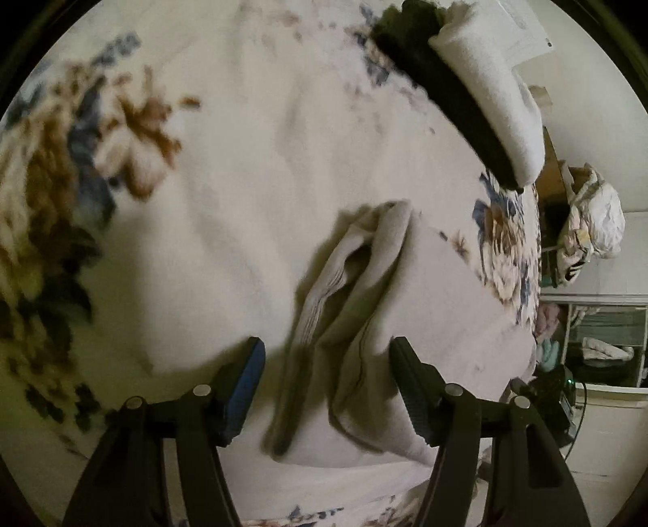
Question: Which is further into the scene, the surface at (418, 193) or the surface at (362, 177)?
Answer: the surface at (418, 193)

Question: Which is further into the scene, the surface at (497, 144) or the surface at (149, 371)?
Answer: the surface at (497, 144)

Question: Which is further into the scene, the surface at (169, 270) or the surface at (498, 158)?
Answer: the surface at (498, 158)

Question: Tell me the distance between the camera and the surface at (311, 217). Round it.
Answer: ~13 cm

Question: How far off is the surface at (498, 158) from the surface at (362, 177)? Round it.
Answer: ~25 cm

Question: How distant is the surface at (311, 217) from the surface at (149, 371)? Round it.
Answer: ~11 cm

